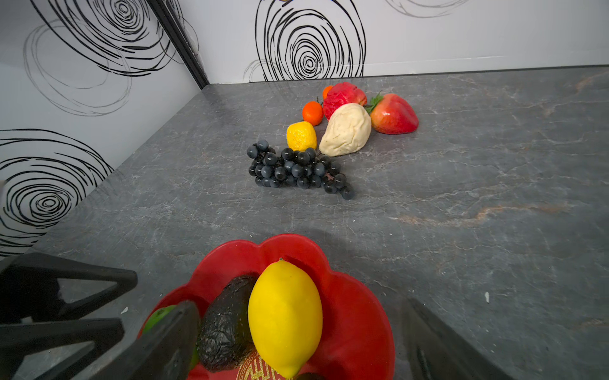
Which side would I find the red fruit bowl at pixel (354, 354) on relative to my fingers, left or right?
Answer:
Right
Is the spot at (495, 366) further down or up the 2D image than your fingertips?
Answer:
Down
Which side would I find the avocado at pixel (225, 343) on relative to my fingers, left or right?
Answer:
Left
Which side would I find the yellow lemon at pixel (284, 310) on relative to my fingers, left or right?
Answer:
Left
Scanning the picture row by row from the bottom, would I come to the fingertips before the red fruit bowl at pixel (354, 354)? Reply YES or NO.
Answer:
NO
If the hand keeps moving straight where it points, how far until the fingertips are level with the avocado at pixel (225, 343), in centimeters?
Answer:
Approximately 4.9 cm
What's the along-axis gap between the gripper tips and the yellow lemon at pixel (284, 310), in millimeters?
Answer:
Approximately 55 mm
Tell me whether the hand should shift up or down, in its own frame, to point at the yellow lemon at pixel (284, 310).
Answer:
Down
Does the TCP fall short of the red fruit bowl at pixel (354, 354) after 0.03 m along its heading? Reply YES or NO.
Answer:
YES
